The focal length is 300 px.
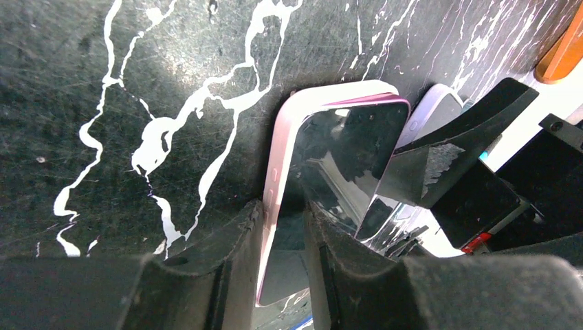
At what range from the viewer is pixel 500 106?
17.6 centimetres

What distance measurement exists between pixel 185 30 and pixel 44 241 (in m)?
0.074

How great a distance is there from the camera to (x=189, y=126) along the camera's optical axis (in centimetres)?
9.8

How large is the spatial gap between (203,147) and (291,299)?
215 millimetres

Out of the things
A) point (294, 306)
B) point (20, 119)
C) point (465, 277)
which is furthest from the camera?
point (294, 306)

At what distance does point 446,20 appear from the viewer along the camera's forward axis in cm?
17.6

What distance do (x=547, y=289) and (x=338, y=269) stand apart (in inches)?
1.45

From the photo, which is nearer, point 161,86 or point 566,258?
point 161,86

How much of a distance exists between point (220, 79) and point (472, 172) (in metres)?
0.180

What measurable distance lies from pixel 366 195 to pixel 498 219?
7.9 cm

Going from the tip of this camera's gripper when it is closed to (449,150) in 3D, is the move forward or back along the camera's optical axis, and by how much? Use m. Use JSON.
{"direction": "forward", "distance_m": 0.037}

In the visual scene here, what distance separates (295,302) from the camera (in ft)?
0.974

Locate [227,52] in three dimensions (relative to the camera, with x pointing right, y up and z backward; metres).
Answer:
(-0.018, 0.036, -0.092)

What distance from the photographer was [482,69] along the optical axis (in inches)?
10.89

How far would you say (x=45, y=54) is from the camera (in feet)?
0.207

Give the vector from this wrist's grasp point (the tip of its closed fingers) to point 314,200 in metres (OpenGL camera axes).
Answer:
(0.017, 0.001, -0.002)

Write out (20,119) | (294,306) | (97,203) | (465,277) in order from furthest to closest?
(294,306), (97,203), (20,119), (465,277)

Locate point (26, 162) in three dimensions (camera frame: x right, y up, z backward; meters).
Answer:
(-0.064, 0.001, -0.072)

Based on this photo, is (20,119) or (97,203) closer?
(20,119)

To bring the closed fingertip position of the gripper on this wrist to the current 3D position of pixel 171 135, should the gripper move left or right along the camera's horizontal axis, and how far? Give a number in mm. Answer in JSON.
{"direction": "left", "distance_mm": 34}

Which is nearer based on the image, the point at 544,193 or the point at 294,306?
the point at 544,193

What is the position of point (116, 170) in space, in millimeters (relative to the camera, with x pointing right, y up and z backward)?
(-51, -1, -89)

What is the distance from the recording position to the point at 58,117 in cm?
7.1

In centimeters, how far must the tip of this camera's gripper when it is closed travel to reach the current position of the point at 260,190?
1.3

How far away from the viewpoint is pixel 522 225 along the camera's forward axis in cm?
16.9

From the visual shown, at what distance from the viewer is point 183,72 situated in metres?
0.086

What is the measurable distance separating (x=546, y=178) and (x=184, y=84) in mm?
196
